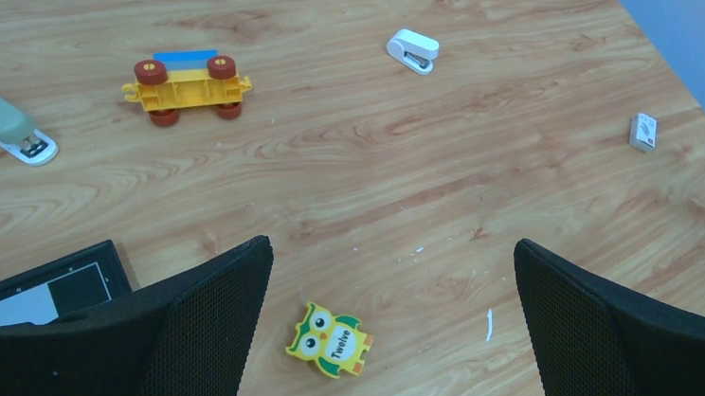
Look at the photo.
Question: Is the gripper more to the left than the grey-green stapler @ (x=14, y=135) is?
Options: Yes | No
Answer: No

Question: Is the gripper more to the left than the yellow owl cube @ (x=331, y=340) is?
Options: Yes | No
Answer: No

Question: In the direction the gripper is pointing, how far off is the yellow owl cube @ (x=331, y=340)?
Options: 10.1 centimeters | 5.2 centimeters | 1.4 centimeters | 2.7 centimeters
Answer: 5.2 centimeters

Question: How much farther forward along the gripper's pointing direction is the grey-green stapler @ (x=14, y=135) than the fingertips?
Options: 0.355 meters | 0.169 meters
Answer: 0.169 meters

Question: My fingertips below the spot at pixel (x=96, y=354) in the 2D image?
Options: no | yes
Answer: no

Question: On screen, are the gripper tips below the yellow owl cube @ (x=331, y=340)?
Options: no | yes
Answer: no

